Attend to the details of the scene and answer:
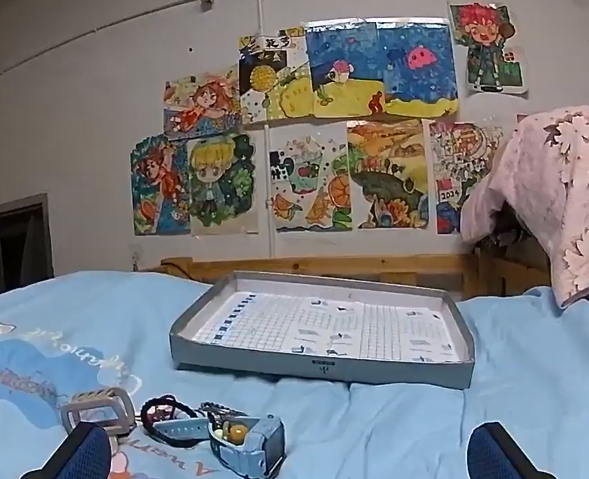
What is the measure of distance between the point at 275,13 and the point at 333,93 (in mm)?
393

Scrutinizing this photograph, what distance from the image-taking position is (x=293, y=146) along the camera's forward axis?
1407 mm

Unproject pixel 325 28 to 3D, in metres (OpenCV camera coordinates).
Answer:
(0.110, -0.751, 1.368)

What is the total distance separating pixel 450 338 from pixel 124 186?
54.24 inches

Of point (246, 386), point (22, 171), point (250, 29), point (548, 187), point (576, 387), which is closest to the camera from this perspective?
point (576, 387)

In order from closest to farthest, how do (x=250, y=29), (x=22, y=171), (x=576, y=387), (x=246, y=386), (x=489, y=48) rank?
1. (x=576, y=387)
2. (x=246, y=386)
3. (x=489, y=48)
4. (x=250, y=29)
5. (x=22, y=171)

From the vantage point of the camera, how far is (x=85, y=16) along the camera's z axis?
61.83 inches

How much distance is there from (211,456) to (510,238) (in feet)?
3.14

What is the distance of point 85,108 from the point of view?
157.5cm

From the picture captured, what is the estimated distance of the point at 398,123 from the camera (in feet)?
4.38

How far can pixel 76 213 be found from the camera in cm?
160.0

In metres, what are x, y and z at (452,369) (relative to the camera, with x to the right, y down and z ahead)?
(0.162, 0.127, 0.394)

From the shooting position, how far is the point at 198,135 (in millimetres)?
1473

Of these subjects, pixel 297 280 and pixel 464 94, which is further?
pixel 464 94

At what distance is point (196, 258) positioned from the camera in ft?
4.90

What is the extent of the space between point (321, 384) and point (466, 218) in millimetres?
922

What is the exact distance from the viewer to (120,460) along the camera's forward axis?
250 mm

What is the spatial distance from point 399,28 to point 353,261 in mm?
832

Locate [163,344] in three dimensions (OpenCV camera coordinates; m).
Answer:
(-0.164, 0.128, 0.500)

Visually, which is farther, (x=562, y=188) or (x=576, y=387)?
(x=562, y=188)

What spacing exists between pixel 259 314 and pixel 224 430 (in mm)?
283

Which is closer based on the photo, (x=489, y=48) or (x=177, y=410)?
(x=177, y=410)

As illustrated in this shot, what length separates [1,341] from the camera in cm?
41.4
